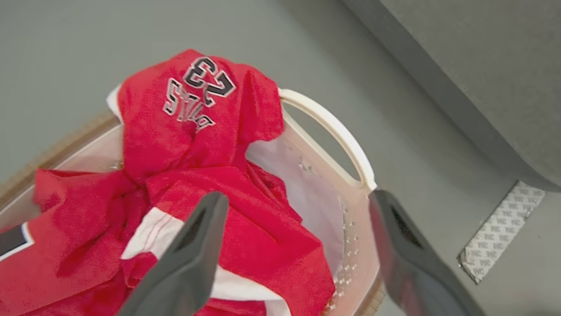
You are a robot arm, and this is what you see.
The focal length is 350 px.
the pale patterned strip at (x=499, y=231) or the jersey at (x=189, y=114) nearer to camera
jersey
I want to know how far the shorts at (x=255, y=280) is from the basket at (x=327, y=123). Use mm. A rough figure will do. Leave out the unit.
133
Could you estimate how far the basket at (x=327, y=123) is from the camera? Use mm. A rough figure will do. Leave out the unit.
271
Given the point at (x=177, y=107) and the point at (x=18, y=239), return the one farther from the camera.
point at (x=177, y=107)
Please tell me the depth of the shorts at (x=255, y=280) as seen from the camera. Use mm. A rough figure will do. Leave out the unit.
267
Tell me how far into the scene the point at (x=220, y=84) sits, measured from the camera. Use mm. A rough figure will do. Leave out the unit.
285
Find the depth of the clothing at (x=261, y=237). Use mm. A rough figure will do. Leave out the unit.
298
